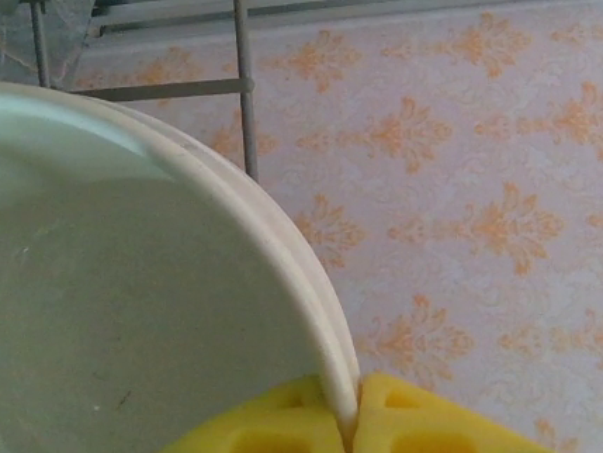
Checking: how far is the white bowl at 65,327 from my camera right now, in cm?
12.4
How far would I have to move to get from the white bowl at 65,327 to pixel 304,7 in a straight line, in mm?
351
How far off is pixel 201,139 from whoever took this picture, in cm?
40.9
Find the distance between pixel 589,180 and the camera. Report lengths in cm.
33.1
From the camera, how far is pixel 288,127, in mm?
396
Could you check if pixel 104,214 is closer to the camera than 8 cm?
no
